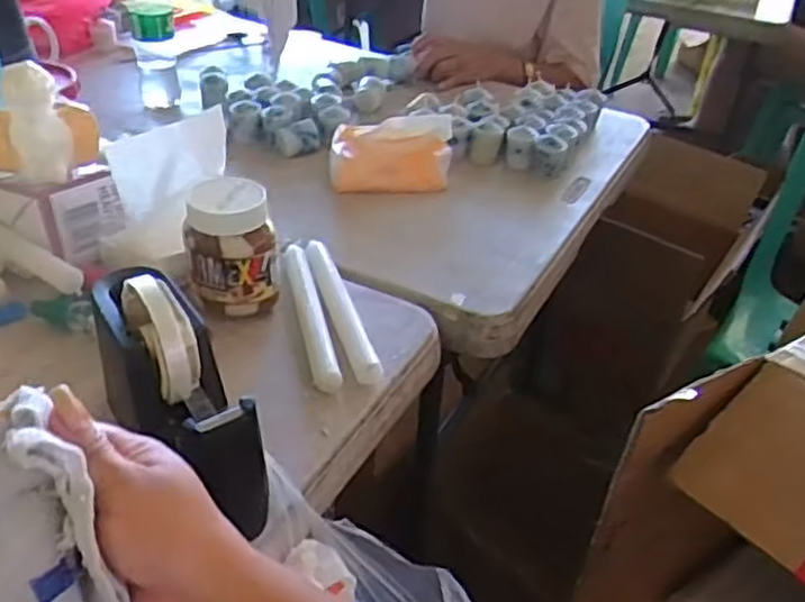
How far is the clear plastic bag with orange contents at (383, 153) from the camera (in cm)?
85.6
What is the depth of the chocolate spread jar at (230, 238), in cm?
63.9
